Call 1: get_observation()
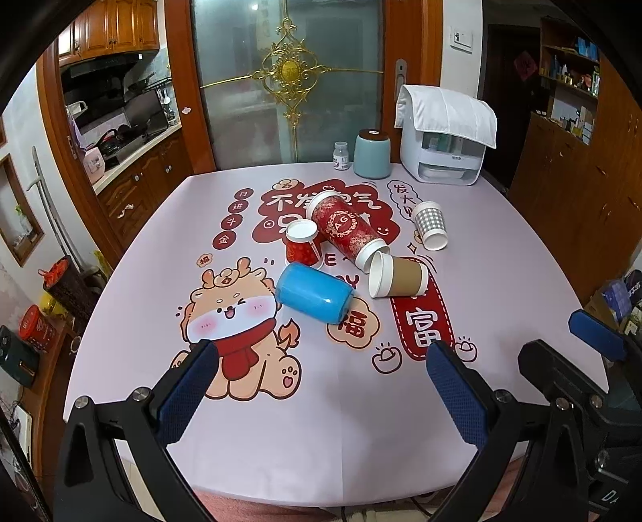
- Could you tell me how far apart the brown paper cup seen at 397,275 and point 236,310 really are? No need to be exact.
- 27cm
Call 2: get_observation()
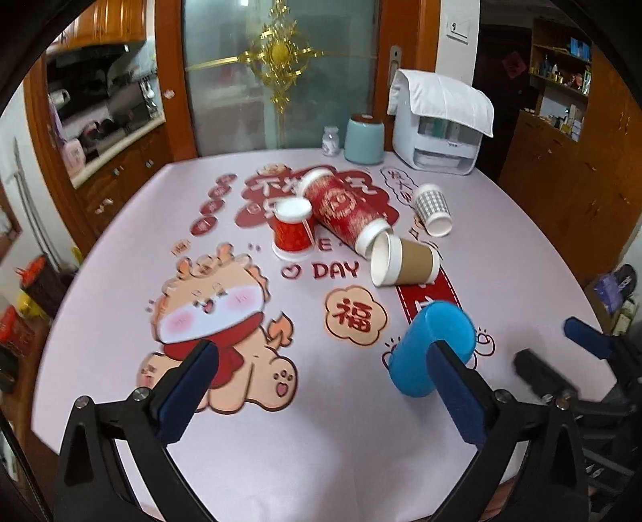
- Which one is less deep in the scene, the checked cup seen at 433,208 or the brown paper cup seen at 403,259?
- The brown paper cup
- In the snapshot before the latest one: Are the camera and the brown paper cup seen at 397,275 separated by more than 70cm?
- No
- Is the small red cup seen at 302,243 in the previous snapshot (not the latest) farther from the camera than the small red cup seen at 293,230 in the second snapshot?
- Yes
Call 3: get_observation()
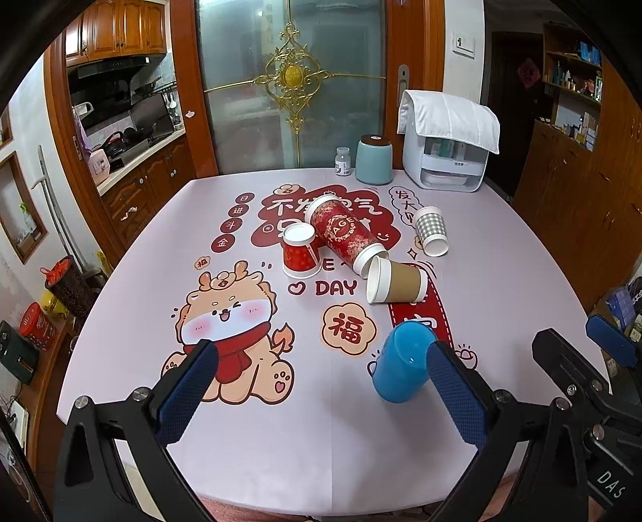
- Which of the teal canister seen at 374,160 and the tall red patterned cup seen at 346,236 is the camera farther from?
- The teal canister
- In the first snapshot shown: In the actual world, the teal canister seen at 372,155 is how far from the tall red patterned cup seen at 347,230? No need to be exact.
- 35cm
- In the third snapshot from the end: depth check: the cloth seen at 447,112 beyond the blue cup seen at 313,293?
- Yes
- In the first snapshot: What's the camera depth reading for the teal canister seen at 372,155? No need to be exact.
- 64cm
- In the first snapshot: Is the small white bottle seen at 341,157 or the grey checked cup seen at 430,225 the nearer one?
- The grey checked cup
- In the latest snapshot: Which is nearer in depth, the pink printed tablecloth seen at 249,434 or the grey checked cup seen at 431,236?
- The pink printed tablecloth
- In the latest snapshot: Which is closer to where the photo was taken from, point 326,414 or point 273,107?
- Point 326,414
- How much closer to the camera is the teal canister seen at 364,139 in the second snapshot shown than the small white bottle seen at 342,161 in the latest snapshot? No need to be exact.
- 12cm
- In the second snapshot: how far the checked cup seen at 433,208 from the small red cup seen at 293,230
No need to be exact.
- 26cm
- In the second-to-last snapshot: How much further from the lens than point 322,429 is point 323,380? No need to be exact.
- 4cm
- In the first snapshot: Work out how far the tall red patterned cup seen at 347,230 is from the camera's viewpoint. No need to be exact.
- 42cm
